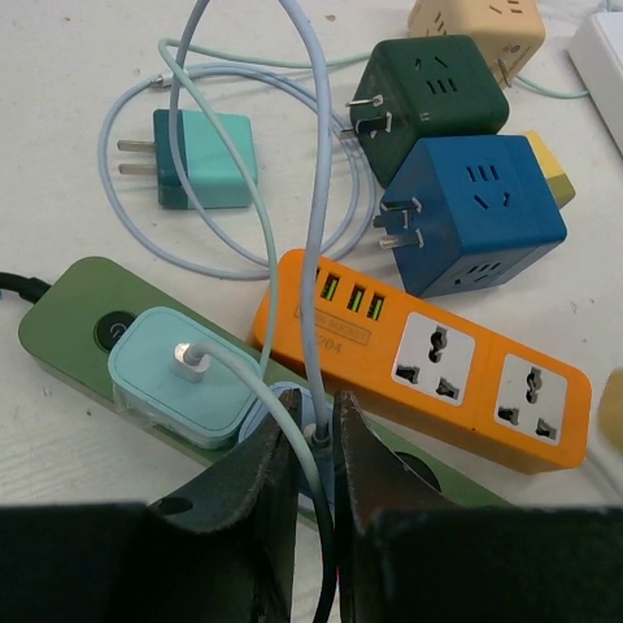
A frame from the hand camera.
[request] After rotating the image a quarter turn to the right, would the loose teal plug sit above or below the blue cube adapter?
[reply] Above
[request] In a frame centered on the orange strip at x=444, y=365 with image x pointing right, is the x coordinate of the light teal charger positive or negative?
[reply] Negative
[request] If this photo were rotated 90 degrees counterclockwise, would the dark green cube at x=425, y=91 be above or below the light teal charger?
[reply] Above
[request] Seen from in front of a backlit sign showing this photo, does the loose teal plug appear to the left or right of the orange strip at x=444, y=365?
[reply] Left
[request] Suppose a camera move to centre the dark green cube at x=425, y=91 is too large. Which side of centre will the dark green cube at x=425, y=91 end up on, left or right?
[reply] Left
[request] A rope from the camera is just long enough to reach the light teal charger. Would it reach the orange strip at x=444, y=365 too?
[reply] No
